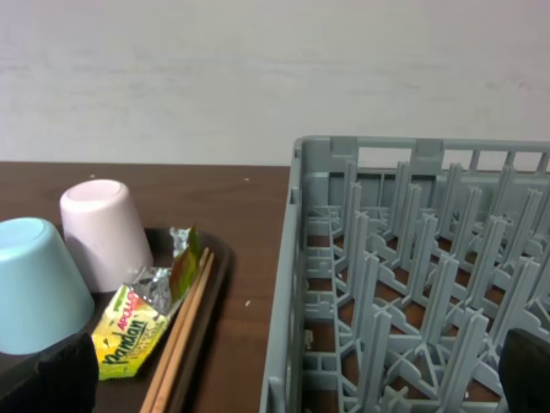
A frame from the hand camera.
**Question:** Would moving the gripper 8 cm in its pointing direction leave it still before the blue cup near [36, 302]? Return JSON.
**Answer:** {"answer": true}

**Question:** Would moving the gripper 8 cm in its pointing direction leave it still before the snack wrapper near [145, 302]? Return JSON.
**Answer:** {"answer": true}

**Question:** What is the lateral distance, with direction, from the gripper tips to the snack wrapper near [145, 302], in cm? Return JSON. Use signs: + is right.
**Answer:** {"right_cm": -12.4}

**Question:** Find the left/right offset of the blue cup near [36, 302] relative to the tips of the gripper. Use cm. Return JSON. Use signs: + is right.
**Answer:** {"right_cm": -19.1}

